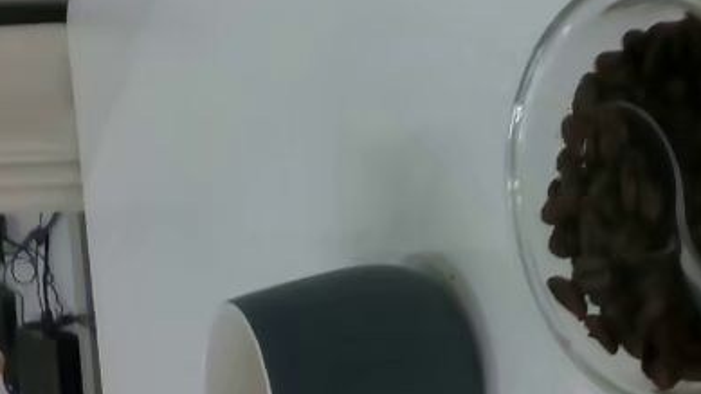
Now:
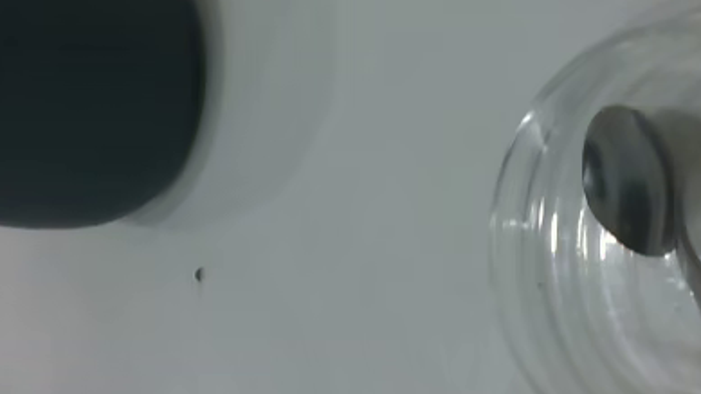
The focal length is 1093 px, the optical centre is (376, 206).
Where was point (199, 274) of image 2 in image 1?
out of view
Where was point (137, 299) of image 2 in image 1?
out of view
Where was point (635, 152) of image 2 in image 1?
out of view
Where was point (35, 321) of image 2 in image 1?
out of view
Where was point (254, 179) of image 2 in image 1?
out of view
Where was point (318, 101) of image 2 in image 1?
out of view
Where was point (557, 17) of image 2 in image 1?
out of view
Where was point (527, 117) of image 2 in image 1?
out of view
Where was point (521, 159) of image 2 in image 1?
out of view
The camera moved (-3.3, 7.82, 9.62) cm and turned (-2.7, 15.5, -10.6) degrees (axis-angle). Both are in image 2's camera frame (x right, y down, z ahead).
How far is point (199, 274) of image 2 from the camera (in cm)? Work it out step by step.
Same point in image 1: out of view, so can't triangulate
Depth ≈ 32.7 cm
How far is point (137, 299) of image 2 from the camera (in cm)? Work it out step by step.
Same point in image 1: out of view, so can't triangulate
Depth ≈ 35.2 cm
